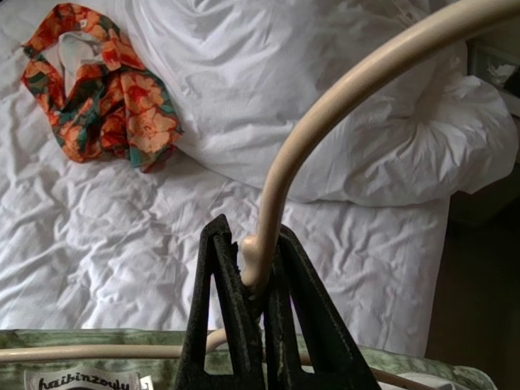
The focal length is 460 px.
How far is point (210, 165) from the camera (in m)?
0.95
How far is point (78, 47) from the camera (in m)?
0.95
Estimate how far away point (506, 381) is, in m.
1.54
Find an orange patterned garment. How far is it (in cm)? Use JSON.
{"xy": [110, 111], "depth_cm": 87.2}
